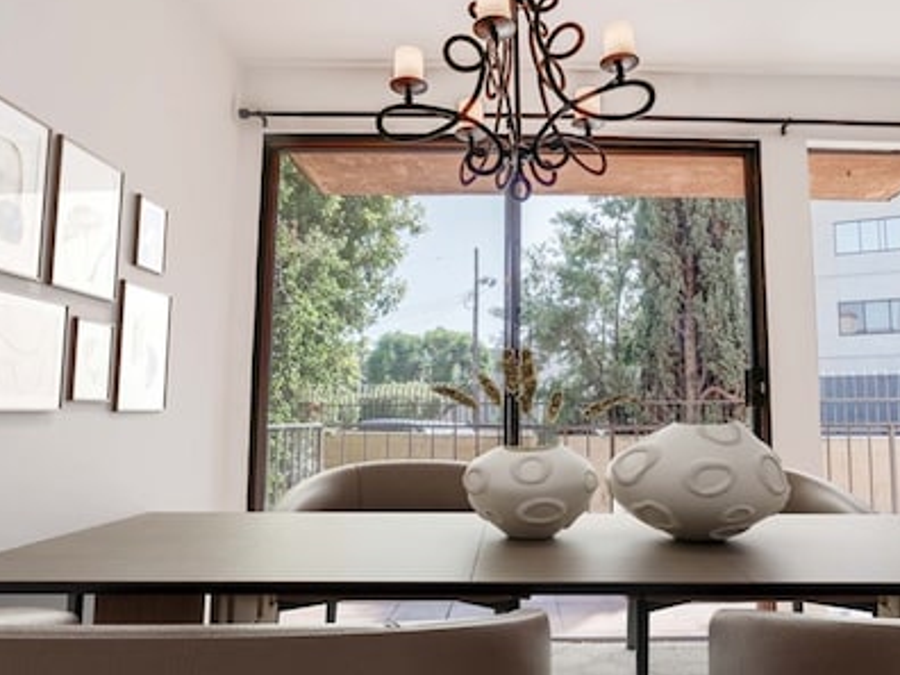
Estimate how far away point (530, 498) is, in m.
1.355
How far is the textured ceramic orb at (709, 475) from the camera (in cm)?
128.5
